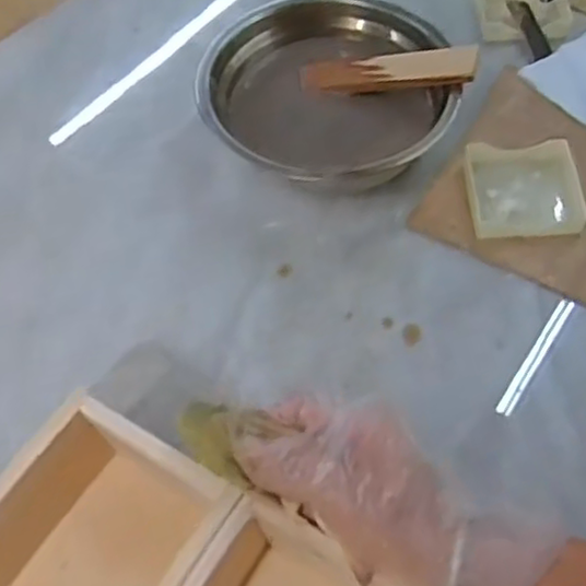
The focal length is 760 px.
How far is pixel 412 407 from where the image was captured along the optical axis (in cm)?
45.0

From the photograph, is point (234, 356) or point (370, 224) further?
point (370, 224)

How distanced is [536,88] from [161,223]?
303 mm

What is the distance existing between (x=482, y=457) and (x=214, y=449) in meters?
0.162

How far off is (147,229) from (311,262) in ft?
0.389

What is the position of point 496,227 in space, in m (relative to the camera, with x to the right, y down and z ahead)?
(0.139, -0.045, 0.503)

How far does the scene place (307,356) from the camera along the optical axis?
1.548ft

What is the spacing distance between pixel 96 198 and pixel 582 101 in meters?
0.364

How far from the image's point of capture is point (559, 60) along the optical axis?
0.572 metres

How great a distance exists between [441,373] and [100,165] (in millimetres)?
295

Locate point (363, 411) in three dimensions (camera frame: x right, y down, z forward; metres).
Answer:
(0.033, 0.053, 0.344)

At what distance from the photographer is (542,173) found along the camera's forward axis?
1.686 feet

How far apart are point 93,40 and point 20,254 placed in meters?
0.221

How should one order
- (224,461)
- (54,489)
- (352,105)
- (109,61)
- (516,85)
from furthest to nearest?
(109,61) > (516,85) > (352,105) > (54,489) > (224,461)

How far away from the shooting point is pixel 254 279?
503 millimetres

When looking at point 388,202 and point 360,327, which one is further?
point 388,202

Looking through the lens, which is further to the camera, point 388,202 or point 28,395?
point 388,202

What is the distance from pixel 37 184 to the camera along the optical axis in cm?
56.9

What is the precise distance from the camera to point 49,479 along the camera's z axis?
41.7cm

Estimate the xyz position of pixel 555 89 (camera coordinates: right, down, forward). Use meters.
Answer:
(0.204, -0.159, 0.563)

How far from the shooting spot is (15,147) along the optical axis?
0.592 metres

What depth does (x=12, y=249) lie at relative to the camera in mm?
536

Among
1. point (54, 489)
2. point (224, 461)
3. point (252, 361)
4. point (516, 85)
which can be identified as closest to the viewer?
point (224, 461)
